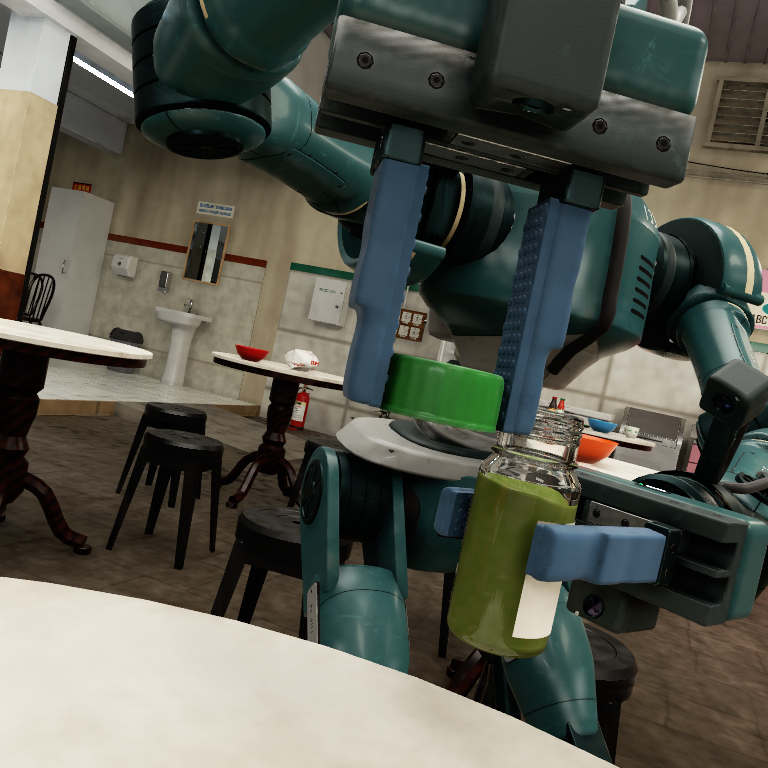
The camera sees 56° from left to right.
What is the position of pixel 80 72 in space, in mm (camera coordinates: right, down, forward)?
(-3009, -3088, 7177)

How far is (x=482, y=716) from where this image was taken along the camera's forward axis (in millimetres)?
336

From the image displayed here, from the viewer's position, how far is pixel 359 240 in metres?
0.822

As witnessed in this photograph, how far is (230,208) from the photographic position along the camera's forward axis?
8206 mm

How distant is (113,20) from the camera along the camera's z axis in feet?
15.732

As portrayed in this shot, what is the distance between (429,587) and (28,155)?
149.92 inches

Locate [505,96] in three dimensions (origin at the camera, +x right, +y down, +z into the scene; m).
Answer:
(0.032, -0.077, 0.193)

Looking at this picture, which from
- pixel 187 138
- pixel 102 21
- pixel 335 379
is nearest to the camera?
pixel 187 138

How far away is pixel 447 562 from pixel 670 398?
19.913ft

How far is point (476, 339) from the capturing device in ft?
2.697

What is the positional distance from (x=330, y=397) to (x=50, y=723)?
7.431 m

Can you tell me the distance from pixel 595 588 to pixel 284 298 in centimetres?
772.9

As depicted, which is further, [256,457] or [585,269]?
[256,457]

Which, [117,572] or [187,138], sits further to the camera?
[117,572]

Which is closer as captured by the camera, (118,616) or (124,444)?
(118,616)

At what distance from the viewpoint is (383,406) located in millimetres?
222

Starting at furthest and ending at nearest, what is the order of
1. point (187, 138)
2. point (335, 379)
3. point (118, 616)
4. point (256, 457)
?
point (256, 457)
point (335, 379)
point (187, 138)
point (118, 616)

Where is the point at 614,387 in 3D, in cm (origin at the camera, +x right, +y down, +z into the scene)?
(212.5, 3.2, 667.4)

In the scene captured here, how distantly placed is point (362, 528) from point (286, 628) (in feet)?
5.045

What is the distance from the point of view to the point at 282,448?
12.955 feet

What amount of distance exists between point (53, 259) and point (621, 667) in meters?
8.550

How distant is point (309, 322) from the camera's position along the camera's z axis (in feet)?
25.598

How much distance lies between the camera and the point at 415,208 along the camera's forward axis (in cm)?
21.8
